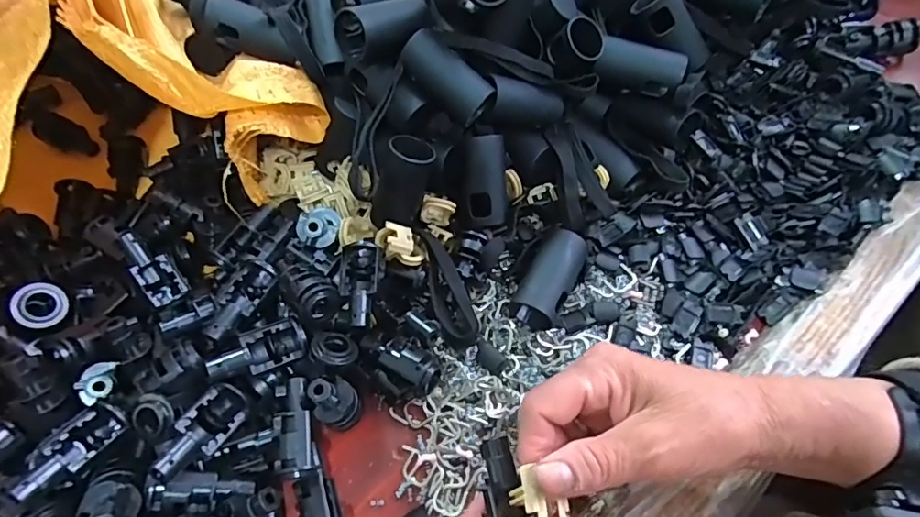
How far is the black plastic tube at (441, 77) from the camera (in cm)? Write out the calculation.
Endpoints: (407, 41), (482, 111)
Physical span ≈ 6.8 cm
Span in pixels = √((482 − 407)² + (111 − 41)²) = 103 px
Focal length ≈ 510 px
Distance from the camera = focal length × physical span ÷ span in pixels = 510 × 6.8 ÷ 103 = 33.7 cm
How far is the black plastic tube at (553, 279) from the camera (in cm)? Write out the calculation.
Endpoints: (575, 232), (524, 324)
Physical span ≈ 6.8 cm
Span in pixels = √((575 − 524)² + (324 − 232)²) = 105 px
Distance from the camera = focal length × physical span ÷ span in pixels = 510 × 6.8 ÷ 105 = 33.0 cm
